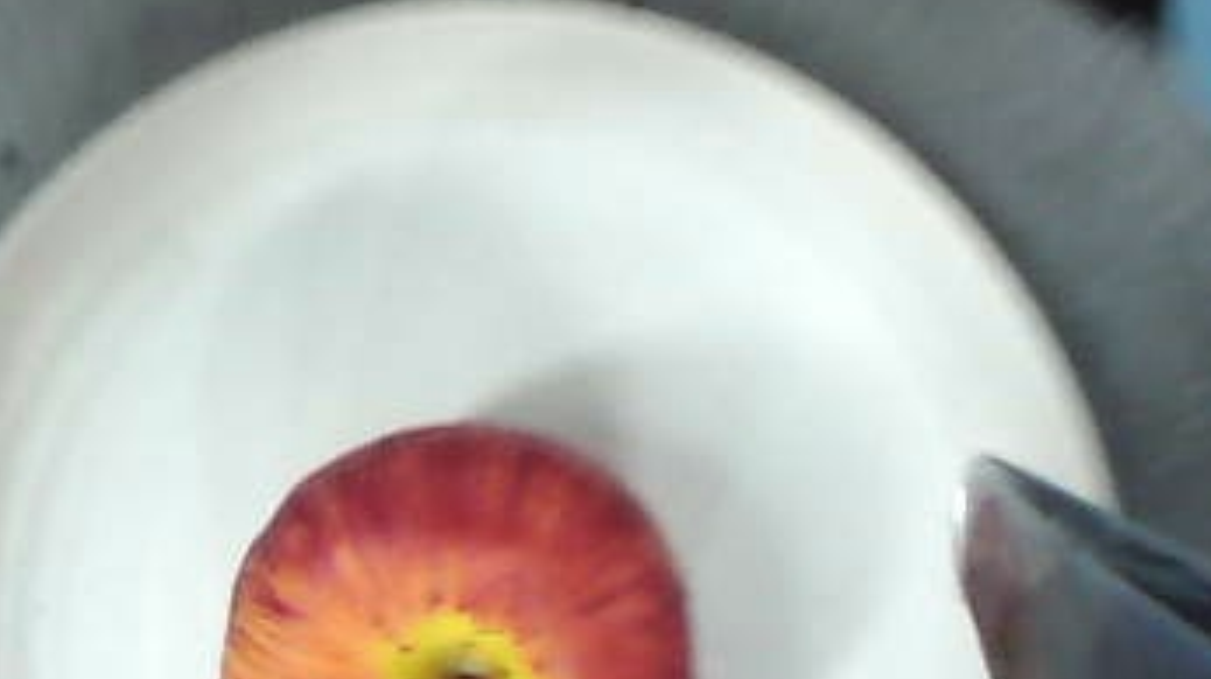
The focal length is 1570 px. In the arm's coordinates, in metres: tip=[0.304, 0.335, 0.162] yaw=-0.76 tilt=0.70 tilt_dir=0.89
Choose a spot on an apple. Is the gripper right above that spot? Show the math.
Apple: at (456, 670)
Spot straight below the gripper: (482, 580)
Error right in the picture ~ -0.004 m
Error up in the picture ~ -0.011 m
Picture right, in the arm's axes = (cos(yaw), sin(yaw)) = (cos(-0.76), sin(-0.76)) = (0.725, -0.689)
Picture up, in the arm's axes = (-sin(yaw), cos(yaw)) = (0.689, 0.725)
Move = error right * picture right + error up * picture up = -0.004 * (0.725, -0.689) + (-0.011) * (0.689, 0.725) = (-0.010, -0.005) m
New position = tip + move = (0.304, 0.335) + (-0.010, -0.005) = (0.294, 0.330) m
Distance to move = sqrt((-0.010)**2 + (-0.005)**2) = 0.011 m
Lined up (within 0.02 m)? 0.011 < 0.02, so yes
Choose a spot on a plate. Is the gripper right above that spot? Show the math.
Plate: at (491, 274)
Spot straight below the gripper: (482, 580)
Error right in the picture ~ -0.001 m
Error up in the picture ~ 0.058 m
Picture right, in the arm's axes = (cos(yaw), sin(yaw)) = (cos(-0.76), sin(-0.76)) = (0.725, -0.689)
Picture up, in the arm's axes = (-sin(yaw), cos(yaw)) = (0.689, 0.725)
Move = error right * picture right + error up * picture up = -0.001 * (0.725, -0.689) + 0.058 * (0.689, 0.725) = (0.039, 0.043) m
New position = tip + move = (0.304, 0.335) + (0.039, 0.043) = (0.343, 0.378) m
Distance to move = sqrt(0.039**2 + 0.043**2) = 0.058 m
Lined up (within 0.02 m)? 0.058 >= 0.02, so no
